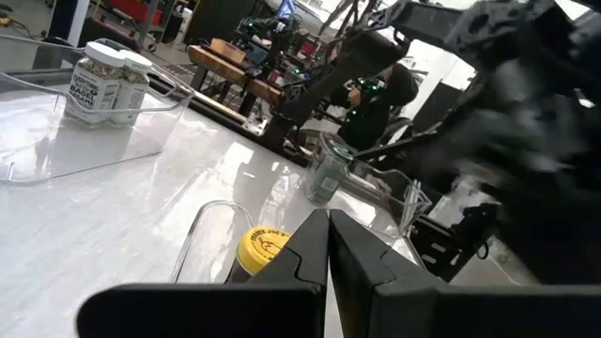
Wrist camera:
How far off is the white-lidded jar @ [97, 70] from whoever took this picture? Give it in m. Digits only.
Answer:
0.400
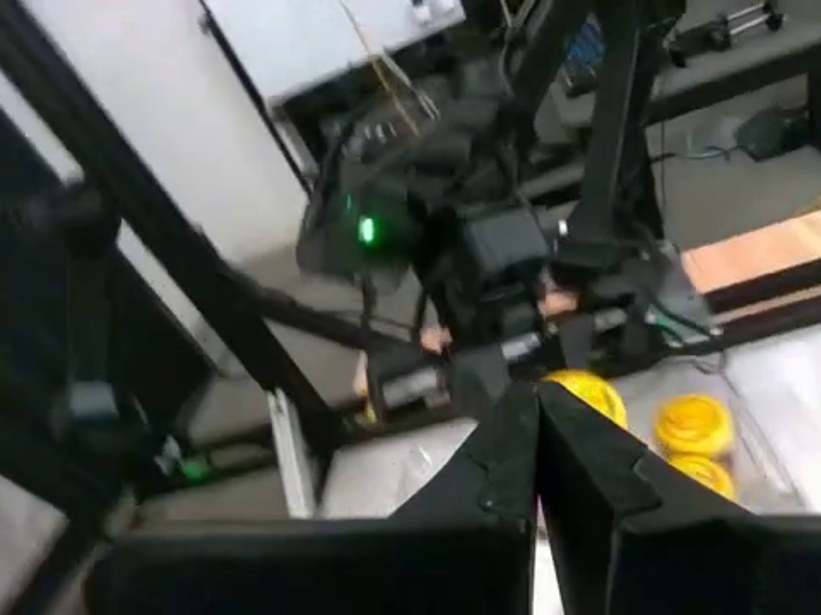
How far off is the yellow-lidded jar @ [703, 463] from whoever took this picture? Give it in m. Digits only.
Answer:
0.356
